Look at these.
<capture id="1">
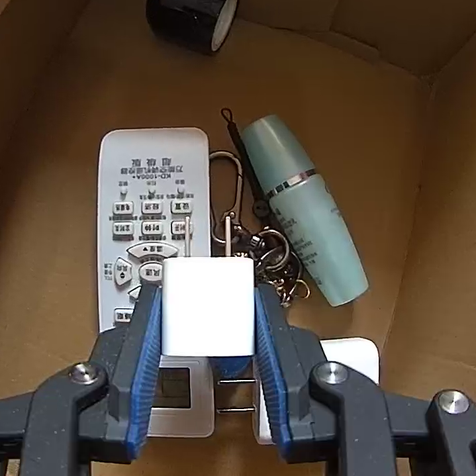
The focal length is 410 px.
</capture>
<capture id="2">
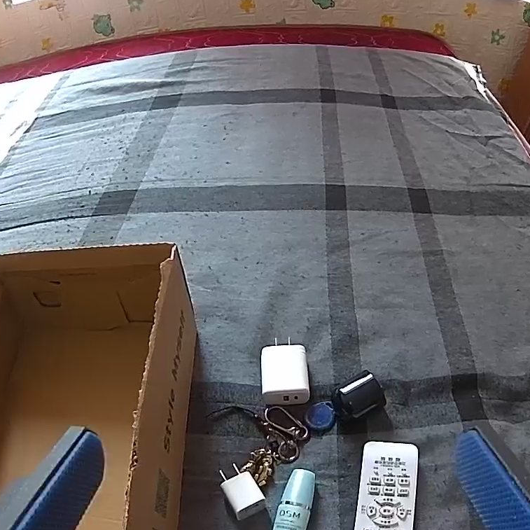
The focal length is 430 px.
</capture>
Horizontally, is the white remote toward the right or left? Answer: right
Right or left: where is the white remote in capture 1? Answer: left
